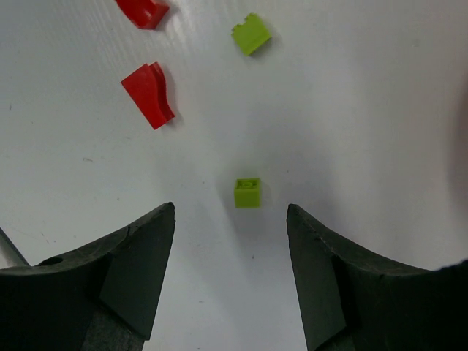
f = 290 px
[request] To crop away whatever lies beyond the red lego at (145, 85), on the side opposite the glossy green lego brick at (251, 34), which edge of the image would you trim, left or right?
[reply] Left
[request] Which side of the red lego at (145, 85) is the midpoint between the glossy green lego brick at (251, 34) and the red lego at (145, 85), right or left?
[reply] Right
